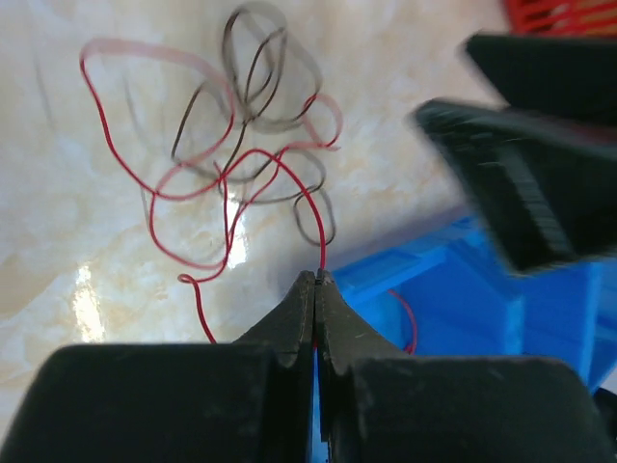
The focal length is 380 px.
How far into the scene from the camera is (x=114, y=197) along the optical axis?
21.8cm

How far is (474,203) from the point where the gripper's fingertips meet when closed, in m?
0.072

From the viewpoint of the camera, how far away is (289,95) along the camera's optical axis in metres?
0.270

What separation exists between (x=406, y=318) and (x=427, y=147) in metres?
0.171

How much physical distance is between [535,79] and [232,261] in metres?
0.214

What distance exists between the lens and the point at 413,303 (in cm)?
36.7

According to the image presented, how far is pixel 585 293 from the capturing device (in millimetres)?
376

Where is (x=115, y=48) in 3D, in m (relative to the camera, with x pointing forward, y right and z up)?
(0.205, -0.109, 0.101)

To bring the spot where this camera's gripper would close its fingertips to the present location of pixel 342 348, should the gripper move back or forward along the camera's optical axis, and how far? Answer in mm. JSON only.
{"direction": "back", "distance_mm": 74}

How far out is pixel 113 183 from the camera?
21.6 cm

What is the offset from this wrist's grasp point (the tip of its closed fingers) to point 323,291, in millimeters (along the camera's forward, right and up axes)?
(-30, 2, 0)

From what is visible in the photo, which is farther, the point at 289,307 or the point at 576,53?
the point at 576,53

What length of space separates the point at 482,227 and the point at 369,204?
183 millimetres

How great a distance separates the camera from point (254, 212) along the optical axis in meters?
0.272

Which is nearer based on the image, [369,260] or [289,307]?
[289,307]

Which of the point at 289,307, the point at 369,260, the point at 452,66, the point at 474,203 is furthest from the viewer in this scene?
the point at 452,66

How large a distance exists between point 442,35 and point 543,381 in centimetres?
38.7

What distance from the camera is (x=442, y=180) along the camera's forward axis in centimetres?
38.7

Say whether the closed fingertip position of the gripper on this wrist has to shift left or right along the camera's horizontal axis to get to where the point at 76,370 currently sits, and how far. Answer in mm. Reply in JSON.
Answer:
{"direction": "left", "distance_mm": 22}

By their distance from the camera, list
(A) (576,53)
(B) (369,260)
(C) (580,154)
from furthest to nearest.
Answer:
(B) (369,260) → (A) (576,53) → (C) (580,154)

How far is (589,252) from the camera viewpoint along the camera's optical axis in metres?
0.132

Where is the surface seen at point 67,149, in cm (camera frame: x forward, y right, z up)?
(20.1, -13.2, 4.5)

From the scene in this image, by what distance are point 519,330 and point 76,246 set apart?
1.042ft

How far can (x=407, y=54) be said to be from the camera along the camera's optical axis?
0.328 metres

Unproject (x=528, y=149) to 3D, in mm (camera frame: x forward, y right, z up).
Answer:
(133, 77, 30)

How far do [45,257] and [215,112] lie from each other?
0.129 meters
